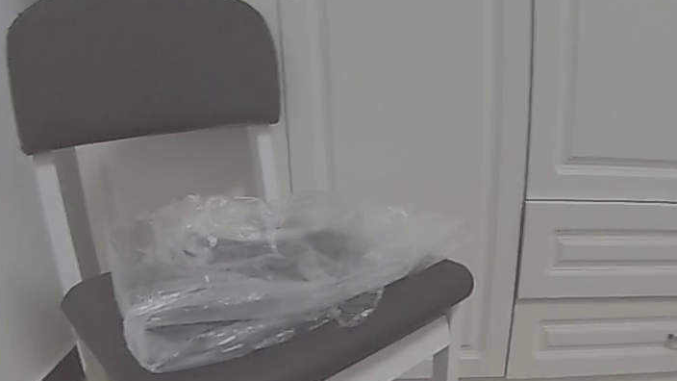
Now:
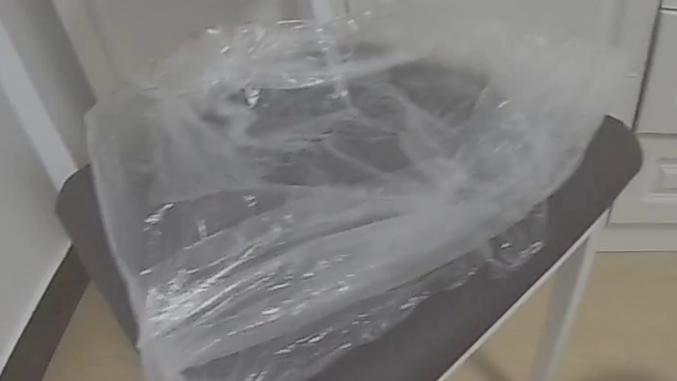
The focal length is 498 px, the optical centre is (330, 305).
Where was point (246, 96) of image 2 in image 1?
[208, 241]
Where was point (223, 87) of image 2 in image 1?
[194, 232]
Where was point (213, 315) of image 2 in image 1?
[168, 309]
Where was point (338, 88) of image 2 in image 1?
[271, 242]
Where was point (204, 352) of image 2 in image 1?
[159, 320]
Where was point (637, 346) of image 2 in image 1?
out of view
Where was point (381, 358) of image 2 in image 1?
[264, 364]
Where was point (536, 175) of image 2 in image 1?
[376, 279]
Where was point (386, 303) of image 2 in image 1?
[267, 327]
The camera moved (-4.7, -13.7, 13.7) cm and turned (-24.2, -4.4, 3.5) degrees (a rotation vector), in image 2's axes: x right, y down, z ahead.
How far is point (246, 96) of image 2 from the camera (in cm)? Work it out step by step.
Same point in image 1: (208, 241)
Lens distortion: too large to triangulate
Depth by eye ~ 35.6 cm
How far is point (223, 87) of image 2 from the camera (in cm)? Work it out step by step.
Same point in image 1: (194, 232)
Lens distortion: too large to triangulate
Depth by eye ~ 34.9 cm
